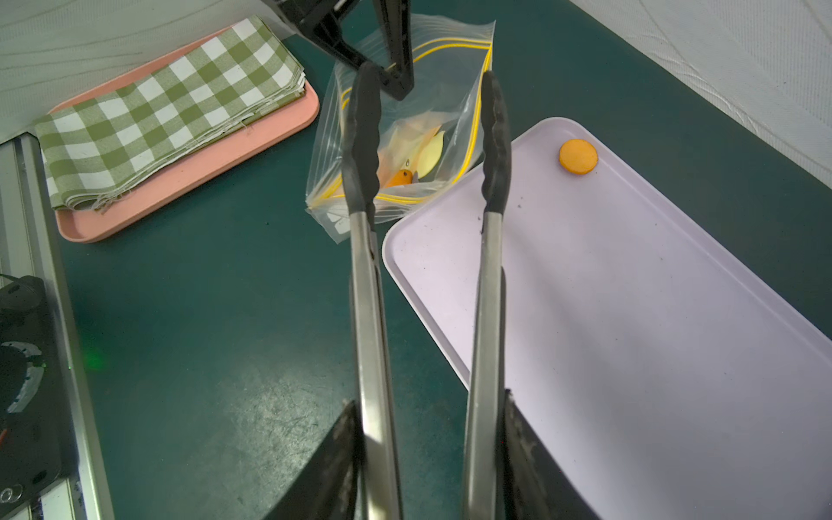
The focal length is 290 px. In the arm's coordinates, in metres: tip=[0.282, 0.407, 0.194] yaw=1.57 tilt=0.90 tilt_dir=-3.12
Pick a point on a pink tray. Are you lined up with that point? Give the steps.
Pink tray: at (88, 226)
Where the gripper would land if lowered vertically: (434, 408)
Offset right in the image ~ -0.380 m
Offset up in the image ~ 0.165 m
Image right, in the arm's axes = (cos(yaw), sin(yaw)) = (cos(1.57), sin(1.57)) = (0.001, 1.000)
Image up, in the arm's axes = (-sin(yaw), cos(yaw)) = (-1.000, 0.001)
Move = offset right * image right + offset up * image up = -0.380 * (0.001, 1.000) + 0.165 * (-1.000, 0.001) = (-0.165, -0.380) m
New position = tip + move = (0.282, 0.407) + (-0.165, -0.380) = (0.117, 0.027) m
Distance to move = sqrt((-0.165)**2 + (-0.380)**2) = 0.414 m
Lined up (within 0.02 m)? 0.414 >= 0.02, so no
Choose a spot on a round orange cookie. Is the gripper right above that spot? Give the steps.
Round orange cookie: at (579, 156)
Where the gripper would land if lowered vertically: (434, 408)
Offset right in the image ~ 0.164 m
Offset up in the image ~ 0.239 m
Image right, in the arm's axes = (cos(yaw), sin(yaw)) = (cos(1.57), sin(1.57)) = (0.001, 1.000)
Image up, in the arm's axes = (-sin(yaw), cos(yaw)) = (-1.000, 0.001)
Move = offset right * image right + offset up * image up = 0.164 * (0.001, 1.000) + 0.239 * (-1.000, 0.001) = (-0.239, 0.164) m
New position = tip + move = (0.282, 0.407) + (-0.239, 0.164) = (0.043, 0.571) m
Distance to move = sqrt((-0.239)**2 + 0.164**2) = 0.290 m
Lined up (within 0.02 m)? 0.290 >= 0.02, so no
